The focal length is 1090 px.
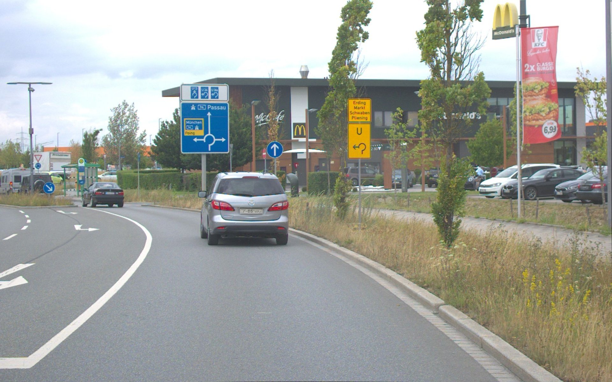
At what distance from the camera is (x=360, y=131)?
2746cm

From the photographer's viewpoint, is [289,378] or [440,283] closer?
[289,378]

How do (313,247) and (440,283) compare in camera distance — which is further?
(313,247)

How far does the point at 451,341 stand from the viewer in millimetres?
9976

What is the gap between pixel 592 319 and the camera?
9131 mm

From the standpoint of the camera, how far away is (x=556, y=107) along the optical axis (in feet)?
123

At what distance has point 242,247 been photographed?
22.5 meters

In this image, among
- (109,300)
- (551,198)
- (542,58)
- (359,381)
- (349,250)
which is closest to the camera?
(359,381)

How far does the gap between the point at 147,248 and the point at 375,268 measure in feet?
20.5

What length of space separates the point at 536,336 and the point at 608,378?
6.17 feet

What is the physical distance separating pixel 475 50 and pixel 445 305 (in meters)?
7.87

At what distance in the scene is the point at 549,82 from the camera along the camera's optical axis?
37.3m

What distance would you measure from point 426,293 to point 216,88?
143 feet

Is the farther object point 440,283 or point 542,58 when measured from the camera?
point 542,58

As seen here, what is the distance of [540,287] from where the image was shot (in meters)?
11.1

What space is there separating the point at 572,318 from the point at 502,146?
70.6m

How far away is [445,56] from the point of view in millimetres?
18650

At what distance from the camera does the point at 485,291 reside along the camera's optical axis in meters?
11.3

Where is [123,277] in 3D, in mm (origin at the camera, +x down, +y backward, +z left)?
(1304, -15943, 2636)

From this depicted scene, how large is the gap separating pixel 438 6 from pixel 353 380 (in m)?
12.0

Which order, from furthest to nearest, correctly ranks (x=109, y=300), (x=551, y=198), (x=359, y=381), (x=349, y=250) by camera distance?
(x=551, y=198) > (x=349, y=250) > (x=109, y=300) > (x=359, y=381)

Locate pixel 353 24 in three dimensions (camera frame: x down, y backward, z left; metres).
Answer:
(-4.32, -29.25, -1.31)

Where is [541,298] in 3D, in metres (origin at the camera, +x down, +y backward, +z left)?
(0.96, -9.46, -2.06)
